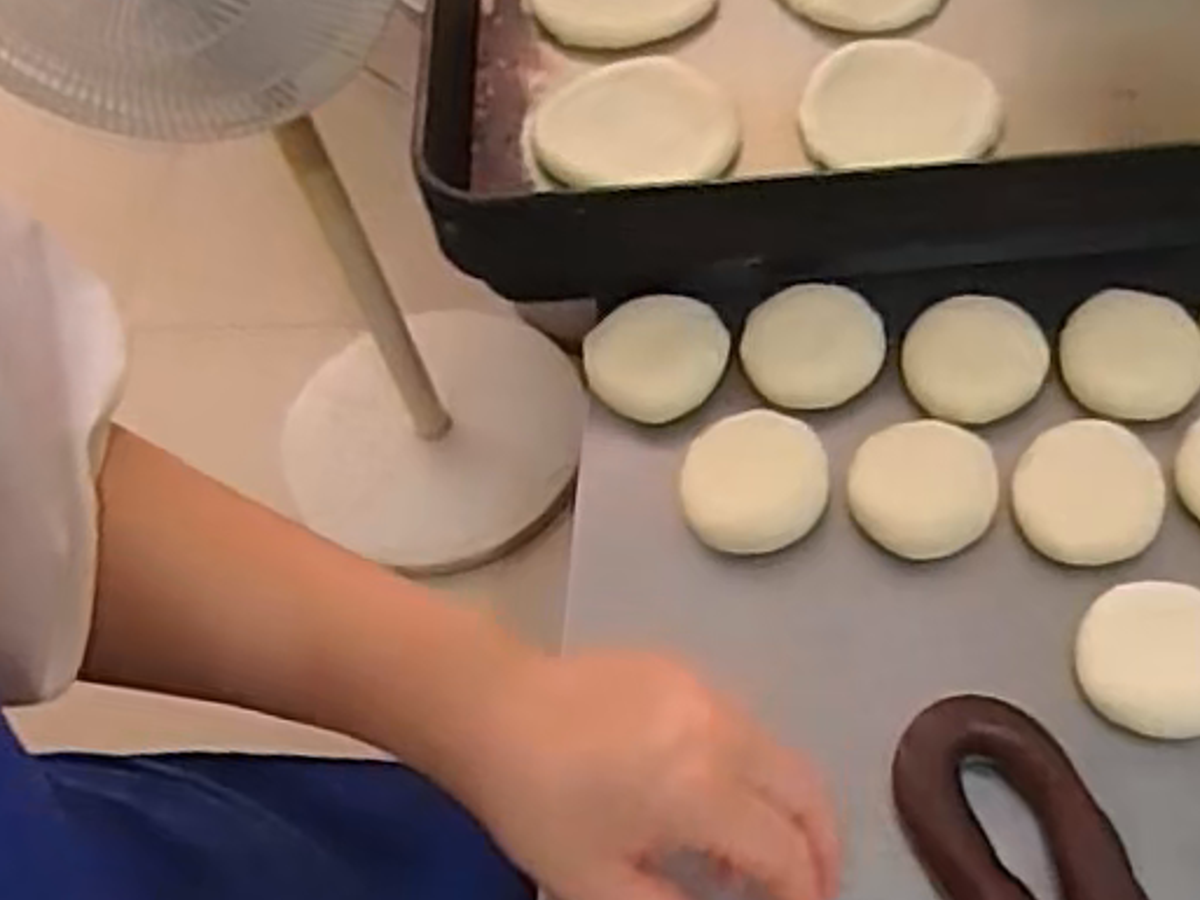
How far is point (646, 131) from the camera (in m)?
0.670
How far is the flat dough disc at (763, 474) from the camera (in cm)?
60.5
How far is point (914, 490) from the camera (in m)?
0.594
